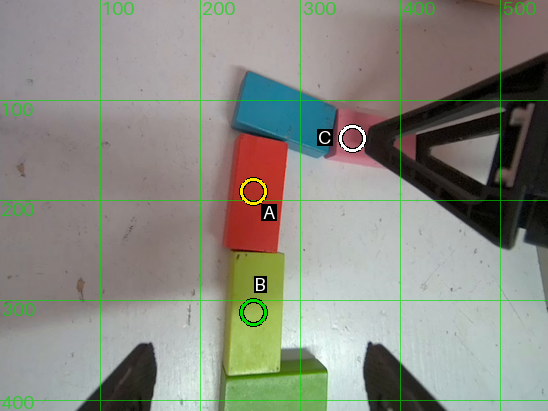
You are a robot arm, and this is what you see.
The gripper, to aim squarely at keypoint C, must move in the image up.
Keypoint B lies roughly 6.1 centimetres from the fingertips.
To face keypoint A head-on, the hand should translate 0.2 centimetres to the left and 1.8 centimetres up.
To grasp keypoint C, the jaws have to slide right.
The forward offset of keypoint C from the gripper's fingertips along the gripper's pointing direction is 11.3 centimetres.
